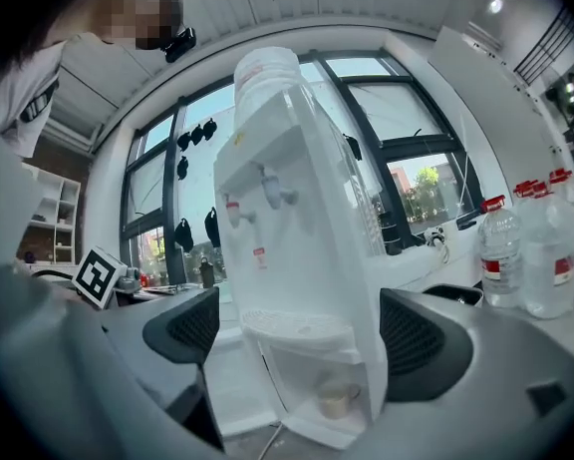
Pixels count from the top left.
**Looking at this photo, is pixel column 239, row 147 farther from the camera than pixel column 191, row 156? True or false?**
False.

**Looking at this photo, is pixel column 269, row 313 farther from the camera than pixel column 261, row 344? True or false?**
False.

**Looking at this photo, is pixel column 180, row 181 farther from the camera than pixel column 342, row 106? True or false?**
True.

**Distance of pixel column 205, row 151 from the lens? No need to be exact.**
1.20 metres.

